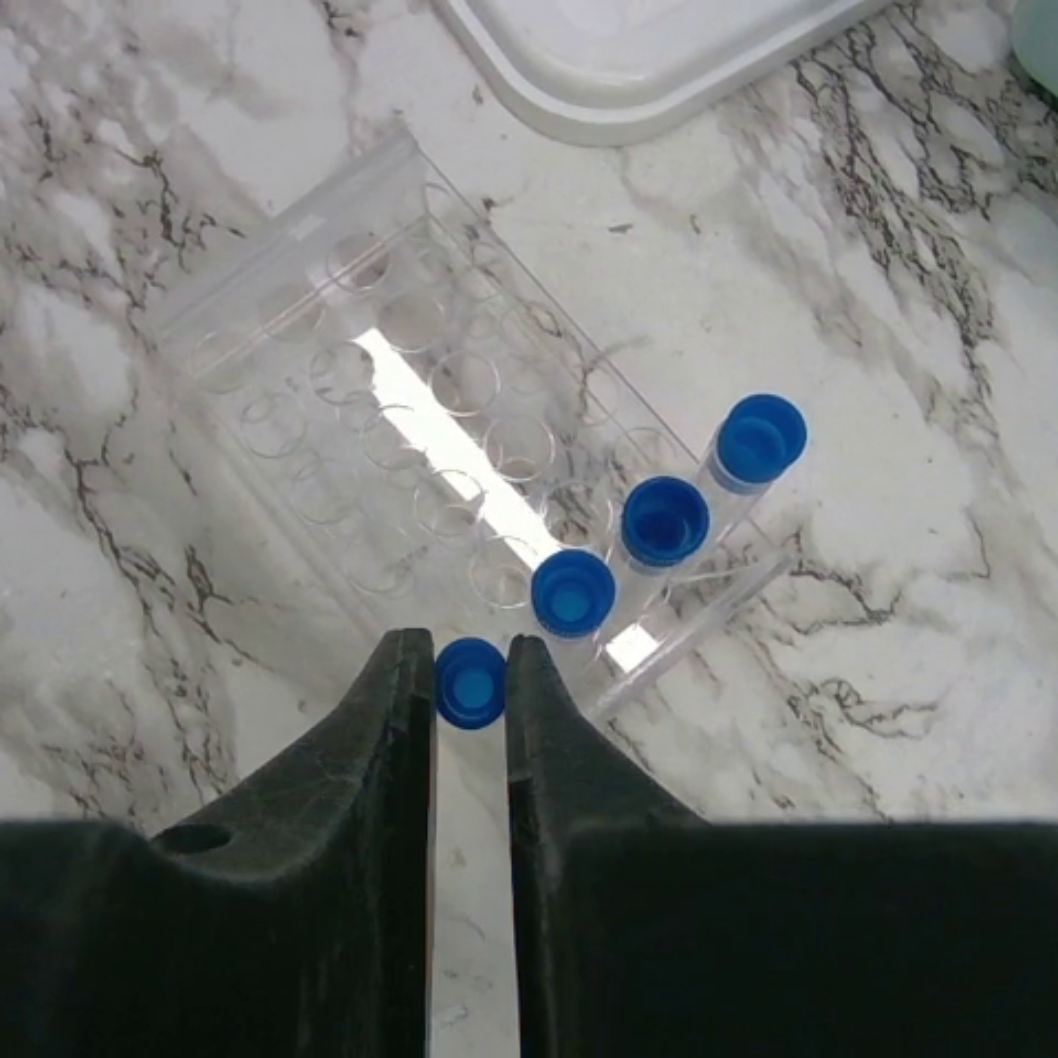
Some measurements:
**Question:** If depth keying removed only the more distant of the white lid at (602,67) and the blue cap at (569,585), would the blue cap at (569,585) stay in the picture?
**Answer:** yes

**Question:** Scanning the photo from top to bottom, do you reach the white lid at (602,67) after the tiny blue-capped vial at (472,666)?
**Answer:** no

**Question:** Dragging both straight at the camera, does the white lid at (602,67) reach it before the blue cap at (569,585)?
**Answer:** no

